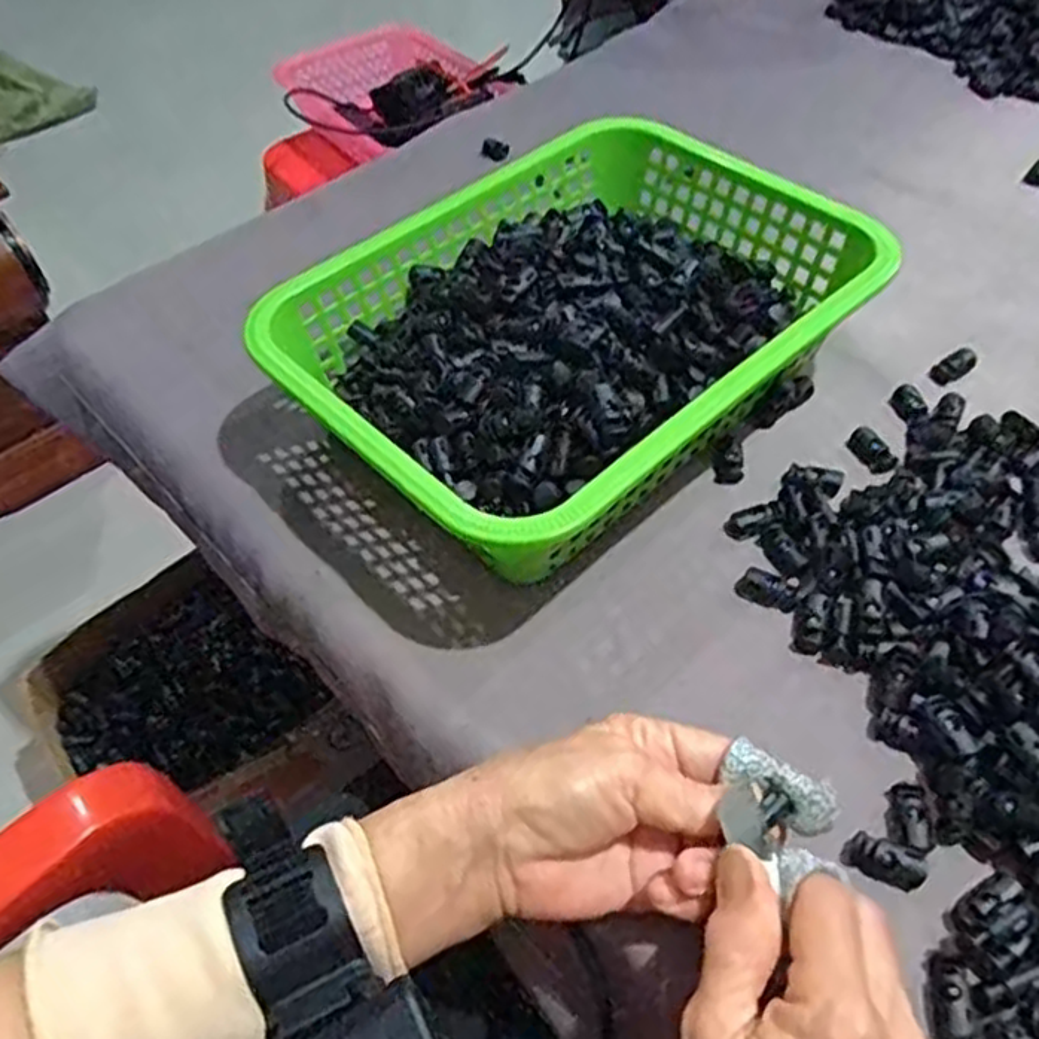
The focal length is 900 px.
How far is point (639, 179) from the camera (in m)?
0.45
